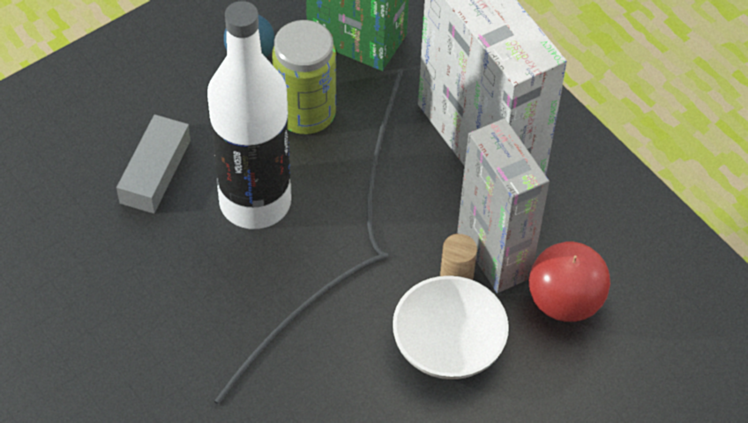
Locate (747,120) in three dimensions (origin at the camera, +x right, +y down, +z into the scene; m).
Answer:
(0.659, -0.161, 2.874)

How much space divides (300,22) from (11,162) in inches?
13.69

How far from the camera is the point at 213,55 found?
184.2 cm

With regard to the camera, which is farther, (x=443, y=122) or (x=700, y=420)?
(x=443, y=122)

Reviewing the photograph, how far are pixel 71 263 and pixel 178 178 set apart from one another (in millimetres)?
150

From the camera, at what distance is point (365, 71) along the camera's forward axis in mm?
1832

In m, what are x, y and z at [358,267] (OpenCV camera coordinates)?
(-0.016, 0.058, 1.682)

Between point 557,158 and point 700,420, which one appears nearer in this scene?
point 700,420

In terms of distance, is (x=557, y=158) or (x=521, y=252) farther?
(x=557, y=158)

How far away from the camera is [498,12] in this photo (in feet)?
5.270

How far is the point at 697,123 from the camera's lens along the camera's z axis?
286.7cm

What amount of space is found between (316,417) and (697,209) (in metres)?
1.337

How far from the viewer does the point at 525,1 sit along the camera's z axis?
301.8cm

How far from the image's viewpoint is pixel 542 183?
1.536 m

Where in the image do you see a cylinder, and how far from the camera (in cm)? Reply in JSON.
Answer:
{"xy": [459, 256], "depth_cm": 163.7}

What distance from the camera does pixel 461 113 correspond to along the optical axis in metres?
1.704

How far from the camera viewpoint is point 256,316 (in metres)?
1.654

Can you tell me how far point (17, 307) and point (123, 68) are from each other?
32.2cm
